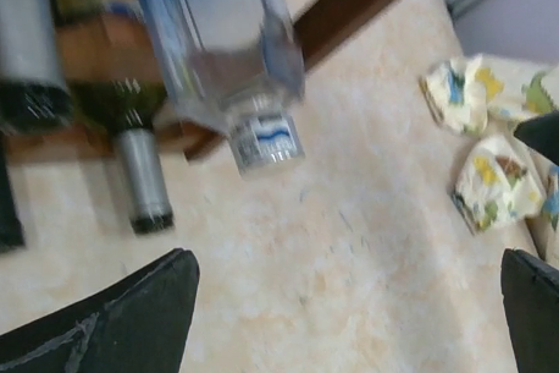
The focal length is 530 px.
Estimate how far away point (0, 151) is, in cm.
30.2
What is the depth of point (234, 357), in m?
0.396
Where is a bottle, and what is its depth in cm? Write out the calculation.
Pixel: (219, 23)
Edges: (156, 56), (288, 14)
Size in pixels = sqrt((288 - 156)^2 + (56 - 14)^2) = 139 px
Actual size ≈ 6.8 cm
Distance = focal length * actual size / size in pixels = 530 * 6.8 / 139 = 25.9 cm
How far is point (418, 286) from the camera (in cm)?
56.8
